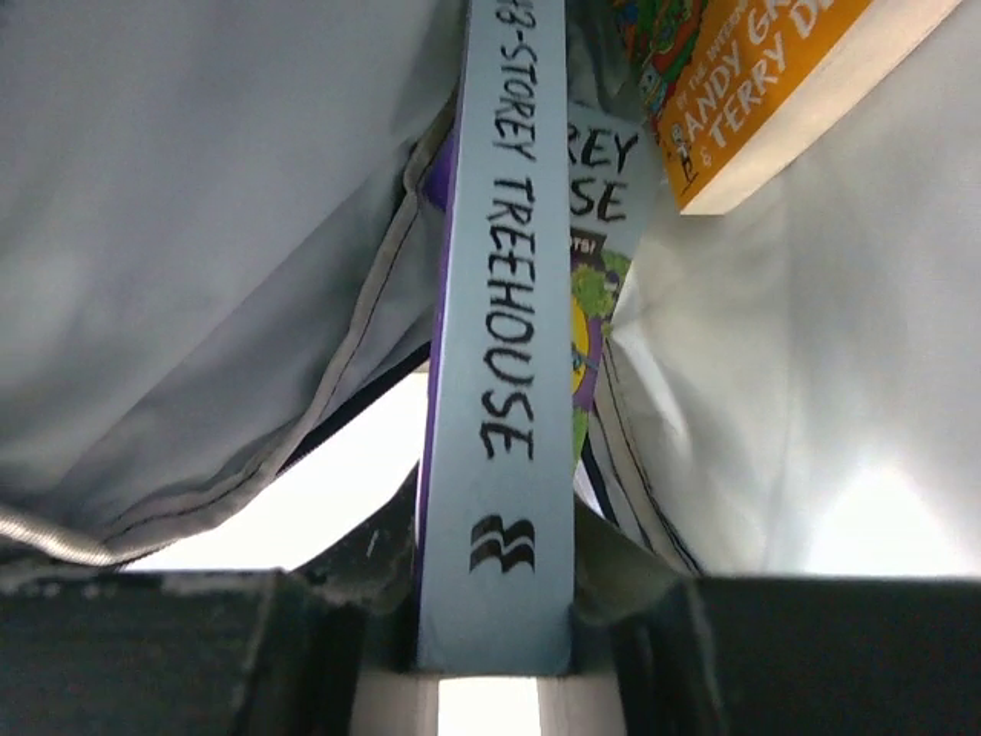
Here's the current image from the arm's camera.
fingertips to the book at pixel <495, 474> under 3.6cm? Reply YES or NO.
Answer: NO
